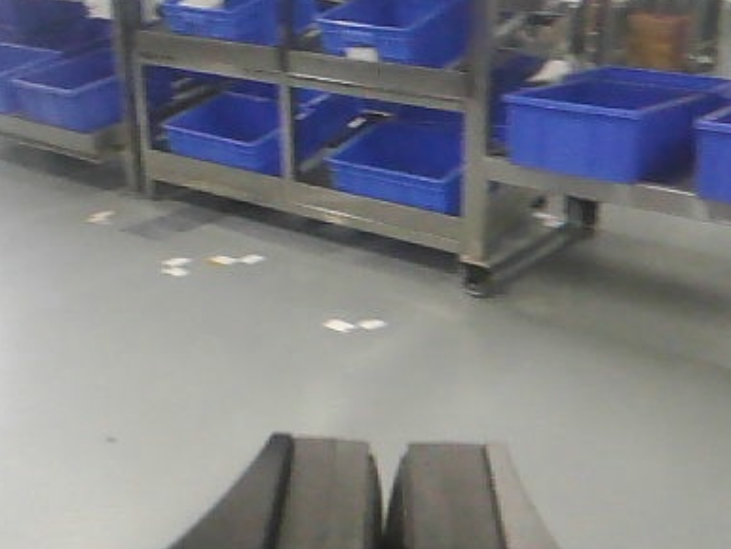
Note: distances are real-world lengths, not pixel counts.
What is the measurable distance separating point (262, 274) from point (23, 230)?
846 mm

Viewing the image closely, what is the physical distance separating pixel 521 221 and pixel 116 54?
4.767 ft

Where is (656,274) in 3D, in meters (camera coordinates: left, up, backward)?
(-0.818, 0.000, -2.651)

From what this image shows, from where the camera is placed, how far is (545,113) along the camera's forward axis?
7.265 ft

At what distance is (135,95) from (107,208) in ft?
1.267

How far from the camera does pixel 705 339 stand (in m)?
2.277

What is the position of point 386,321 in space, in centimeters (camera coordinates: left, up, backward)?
(-5.3, -11.9, -235.5)

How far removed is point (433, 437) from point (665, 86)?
1211mm

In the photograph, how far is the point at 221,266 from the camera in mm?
2672

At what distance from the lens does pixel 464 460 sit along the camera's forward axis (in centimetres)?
10.8

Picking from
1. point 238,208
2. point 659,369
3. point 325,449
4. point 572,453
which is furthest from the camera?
point 238,208

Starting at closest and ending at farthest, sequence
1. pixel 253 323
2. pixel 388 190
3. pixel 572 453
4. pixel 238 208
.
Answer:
pixel 572 453, pixel 253 323, pixel 388 190, pixel 238 208

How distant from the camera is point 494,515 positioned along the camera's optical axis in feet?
0.327

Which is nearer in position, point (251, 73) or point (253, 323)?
point (253, 323)

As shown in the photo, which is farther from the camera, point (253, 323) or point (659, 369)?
point (253, 323)

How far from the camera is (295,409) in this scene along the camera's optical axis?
6.430ft

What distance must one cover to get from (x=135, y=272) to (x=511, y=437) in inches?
49.44

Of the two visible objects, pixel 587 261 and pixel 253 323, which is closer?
pixel 253 323

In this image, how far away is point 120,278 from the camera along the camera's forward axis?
102.13 inches

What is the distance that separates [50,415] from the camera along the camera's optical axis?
193.4 centimetres

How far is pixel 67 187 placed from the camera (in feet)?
11.025

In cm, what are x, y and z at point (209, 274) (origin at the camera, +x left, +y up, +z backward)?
(43.6, 0.0, -262.6)

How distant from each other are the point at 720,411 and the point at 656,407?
0.433 feet
